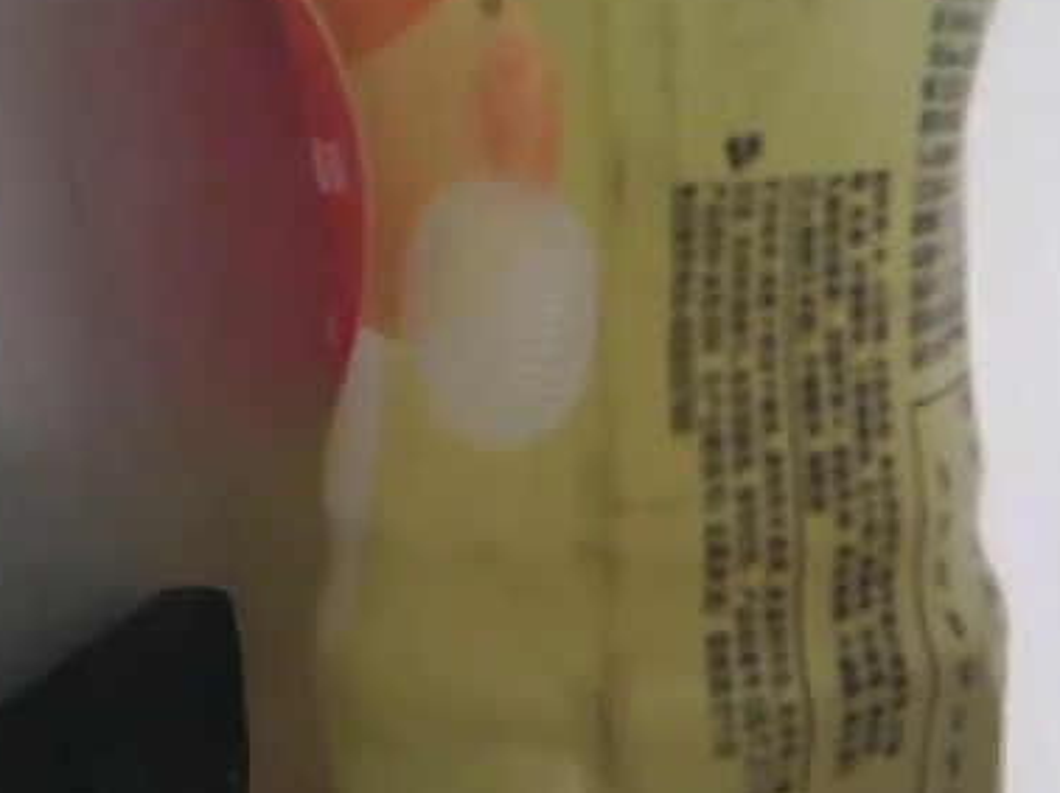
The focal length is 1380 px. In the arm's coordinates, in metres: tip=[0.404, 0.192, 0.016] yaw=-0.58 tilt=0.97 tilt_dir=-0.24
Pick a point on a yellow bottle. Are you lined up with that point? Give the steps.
Yellow bottle: pixel (680, 393)
Where the gripper would land if lowered vertically: (688, 695)
Error right in the picture ≈ -0.016 m
Error up in the picture ≈ 0.029 m
Picture right, in the arm's axes = (cos(yaw), sin(yaw)) = (cos(-0.58), sin(-0.58)) = (0.836, -0.548)
Picture up, in the arm's axes = (-sin(yaw), cos(yaw)) = (0.548, 0.836)
Move = error right × picture right + error up × picture up = -0.016 × (0.836, -0.548) + 0.029 × (0.548, 0.836) = (0.003, 0.033) m
Goal = tip + move = (0.404, 0.192) + (0.003, 0.033) = (0.407, 0.225) m
Length of the move = √(0.003² + 0.033²) = 0.033 m
Lined up (within 0.02 m)? 0.033 ≥ 0.02, so no
